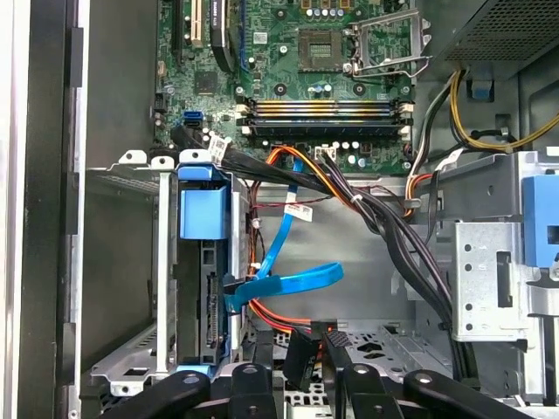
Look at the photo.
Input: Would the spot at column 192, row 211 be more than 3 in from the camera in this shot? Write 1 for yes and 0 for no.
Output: 1
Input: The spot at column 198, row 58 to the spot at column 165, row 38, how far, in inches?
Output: Roughly 1.6 in
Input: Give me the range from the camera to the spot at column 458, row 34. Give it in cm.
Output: Roughly 25.8 cm
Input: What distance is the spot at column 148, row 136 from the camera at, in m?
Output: Roughly 0.307 m
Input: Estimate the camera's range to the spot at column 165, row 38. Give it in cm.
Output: Roughly 33.5 cm
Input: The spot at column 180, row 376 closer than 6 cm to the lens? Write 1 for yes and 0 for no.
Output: 0
